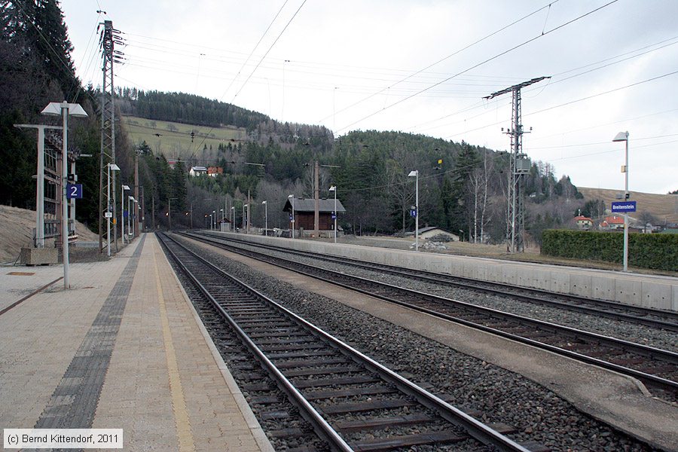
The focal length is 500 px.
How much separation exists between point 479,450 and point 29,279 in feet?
60.7

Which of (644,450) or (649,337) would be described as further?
(649,337)

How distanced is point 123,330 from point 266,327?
9.26 ft

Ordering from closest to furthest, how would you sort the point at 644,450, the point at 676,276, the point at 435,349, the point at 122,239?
the point at 644,450 → the point at 435,349 → the point at 676,276 → the point at 122,239

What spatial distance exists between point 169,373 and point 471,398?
4.00m

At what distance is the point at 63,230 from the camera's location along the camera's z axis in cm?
1631

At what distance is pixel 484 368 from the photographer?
25.2ft

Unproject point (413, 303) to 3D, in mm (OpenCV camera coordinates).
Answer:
(2047, 2130, 13914)

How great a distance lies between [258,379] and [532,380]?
3.85m

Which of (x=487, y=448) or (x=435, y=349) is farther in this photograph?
(x=435, y=349)

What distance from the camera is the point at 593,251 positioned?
3127 cm

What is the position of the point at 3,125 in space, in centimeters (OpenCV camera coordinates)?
(-3061, -917, 4600)

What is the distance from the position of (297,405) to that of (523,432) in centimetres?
251

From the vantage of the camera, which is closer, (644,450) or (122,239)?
(644,450)

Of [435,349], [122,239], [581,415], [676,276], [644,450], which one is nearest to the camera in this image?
[644,450]

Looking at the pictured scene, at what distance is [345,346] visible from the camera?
8.44 m

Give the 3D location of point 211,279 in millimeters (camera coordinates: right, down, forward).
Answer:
(-5059, 2134, 19984)

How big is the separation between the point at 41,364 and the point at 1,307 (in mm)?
6243

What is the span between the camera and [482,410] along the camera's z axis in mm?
5961

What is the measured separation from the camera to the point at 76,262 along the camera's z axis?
1048 inches

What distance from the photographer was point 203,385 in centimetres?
636

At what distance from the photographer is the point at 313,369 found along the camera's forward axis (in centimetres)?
752

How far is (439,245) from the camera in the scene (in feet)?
159
